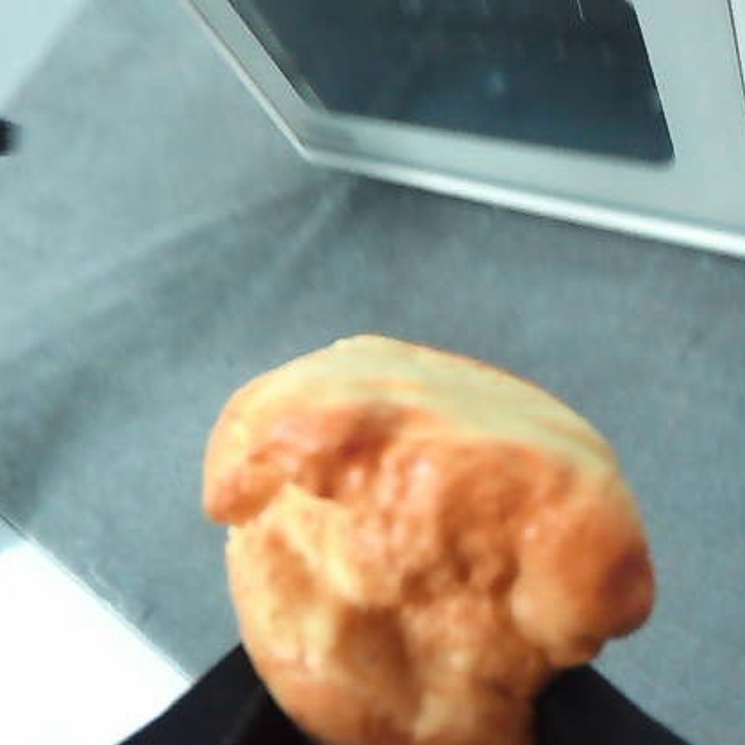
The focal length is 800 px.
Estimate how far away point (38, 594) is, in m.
0.48
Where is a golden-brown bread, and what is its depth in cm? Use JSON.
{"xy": [420, 552], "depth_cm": 7.9}
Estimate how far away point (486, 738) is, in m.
0.08
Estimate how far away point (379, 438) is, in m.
0.08
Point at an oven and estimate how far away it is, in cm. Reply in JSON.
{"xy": [563, 108], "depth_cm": 33.6}
